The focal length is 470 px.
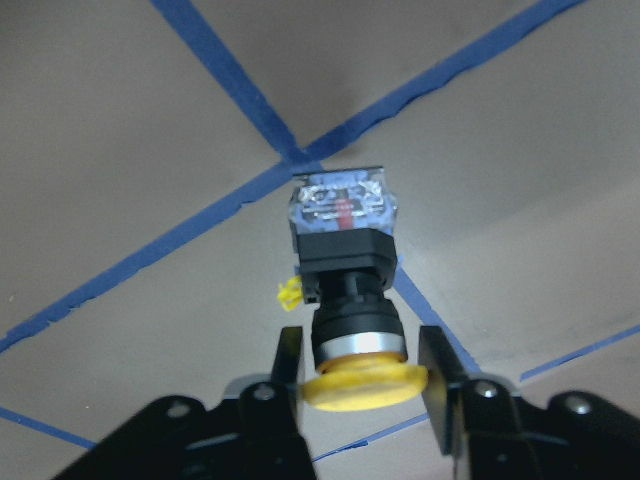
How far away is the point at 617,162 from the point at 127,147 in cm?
21.2

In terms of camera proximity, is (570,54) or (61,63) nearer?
(61,63)

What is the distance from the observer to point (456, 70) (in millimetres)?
175

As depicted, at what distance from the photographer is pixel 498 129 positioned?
194 millimetres

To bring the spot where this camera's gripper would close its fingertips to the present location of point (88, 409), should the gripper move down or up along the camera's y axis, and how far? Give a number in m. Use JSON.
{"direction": "down", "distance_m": 0.067}

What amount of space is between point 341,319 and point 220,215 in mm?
91

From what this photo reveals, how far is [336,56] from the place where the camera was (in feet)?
0.543

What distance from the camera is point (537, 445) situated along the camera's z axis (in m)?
0.097

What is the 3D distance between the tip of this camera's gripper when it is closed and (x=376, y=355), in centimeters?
2.8

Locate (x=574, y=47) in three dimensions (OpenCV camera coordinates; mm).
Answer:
(92, -72, 175)

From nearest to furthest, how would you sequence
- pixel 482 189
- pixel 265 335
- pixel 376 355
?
pixel 376 355
pixel 482 189
pixel 265 335

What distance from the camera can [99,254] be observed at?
0.209 metres

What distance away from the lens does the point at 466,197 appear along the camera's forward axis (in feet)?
0.709

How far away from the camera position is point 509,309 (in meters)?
0.277

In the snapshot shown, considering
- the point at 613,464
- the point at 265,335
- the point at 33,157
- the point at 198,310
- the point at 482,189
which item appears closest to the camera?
the point at 613,464

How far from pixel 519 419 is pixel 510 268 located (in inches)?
6.43

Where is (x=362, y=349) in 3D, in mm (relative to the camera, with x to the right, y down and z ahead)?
(10, 31, 131)

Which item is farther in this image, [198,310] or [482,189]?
[198,310]

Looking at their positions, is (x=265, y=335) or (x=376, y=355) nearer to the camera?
(x=376, y=355)

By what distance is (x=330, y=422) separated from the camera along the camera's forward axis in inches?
13.35

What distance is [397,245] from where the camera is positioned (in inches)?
9.08

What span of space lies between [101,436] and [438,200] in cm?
26.9

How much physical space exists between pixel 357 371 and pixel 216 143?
0.104 meters

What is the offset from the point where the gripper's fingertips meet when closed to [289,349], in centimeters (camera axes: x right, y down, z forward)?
(-2.3, -0.6, -2.3)

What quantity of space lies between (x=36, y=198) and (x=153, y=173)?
0.048 meters

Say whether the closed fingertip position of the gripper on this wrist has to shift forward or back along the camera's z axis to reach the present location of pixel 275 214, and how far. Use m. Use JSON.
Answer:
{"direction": "forward", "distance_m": 0.048}

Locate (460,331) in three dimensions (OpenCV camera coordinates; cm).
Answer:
(8.1, 5.7, 28.6)
